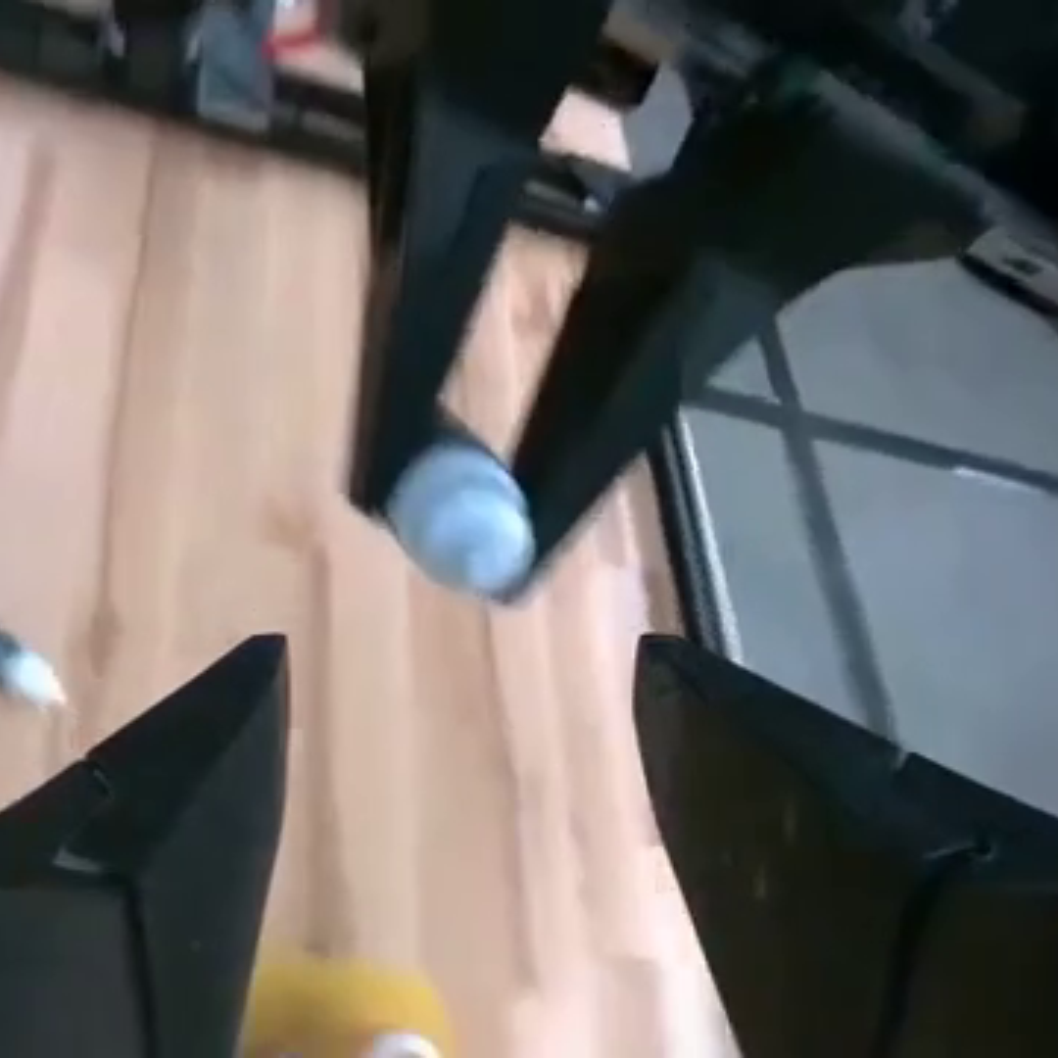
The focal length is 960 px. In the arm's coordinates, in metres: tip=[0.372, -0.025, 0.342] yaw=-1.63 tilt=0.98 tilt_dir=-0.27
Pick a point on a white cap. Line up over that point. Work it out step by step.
White cap: at (459, 504)
Going straight down, the gripper lands at: (157, 1023)
Offset right in the image ≈ 0.000 m
Offset up in the image ≈ 0.028 m
Image right, in the arm's axes = (cos(yaw), sin(yaw)) = (cos(-1.63), sin(-1.63)) = (-0.059, -0.998)
Image up, in the arm's axes = (-sin(yaw), cos(yaw)) = (0.998, -0.059)
Move = offset right · image right + offset up · image up = 0.000 · (-0.059, -0.998) + 0.028 · (0.998, -0.059) = (0.028, -0.002) m
Goal = tip + move = (0.372, -0.025) + (0.028, -0.002) = (0.400, -0.027) m
Distance to move = √(0.028² + (-0.002)²) = 0.028 m
Lined up before moving (within 0.02 m)? 0.028 ≥ 0.02, so no
